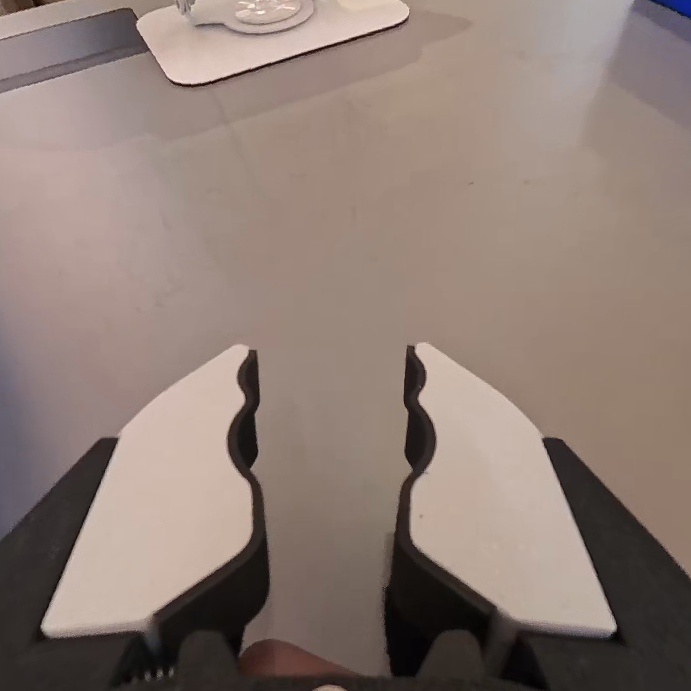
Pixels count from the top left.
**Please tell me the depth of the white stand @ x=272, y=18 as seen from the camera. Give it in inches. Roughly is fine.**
about 18 inches

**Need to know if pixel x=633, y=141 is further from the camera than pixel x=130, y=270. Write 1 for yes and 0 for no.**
1

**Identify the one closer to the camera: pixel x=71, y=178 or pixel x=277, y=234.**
pixel x=277, y=234

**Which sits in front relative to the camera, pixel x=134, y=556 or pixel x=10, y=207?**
pixel x=134, y=556

